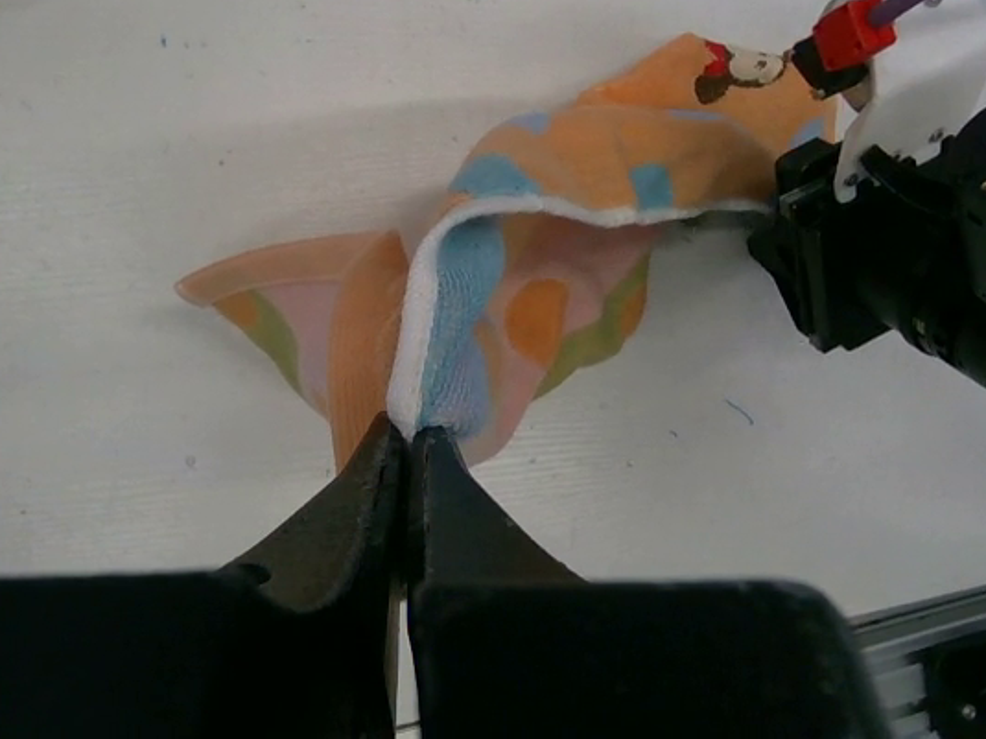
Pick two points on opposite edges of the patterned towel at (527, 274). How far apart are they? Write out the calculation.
Physical span ~ 32.6 cm
Edge pixels: (294, 388), (832, 126)
Span in the image = sqrt((832 - 294)**2 + (388 - 126)**2) = 598 px
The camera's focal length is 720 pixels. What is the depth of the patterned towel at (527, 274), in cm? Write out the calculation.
Distance = focal length * physical span / span in the image = 720 * 32.6 / 598 = 39.3 cm
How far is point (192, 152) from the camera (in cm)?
34.4
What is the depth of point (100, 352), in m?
0.331
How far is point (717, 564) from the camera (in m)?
0.411
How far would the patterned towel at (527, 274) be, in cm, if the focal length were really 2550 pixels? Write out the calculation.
Distance = focal length * physical span / span in the image = 2550 * 32.6 / 598 = 139.0 cm
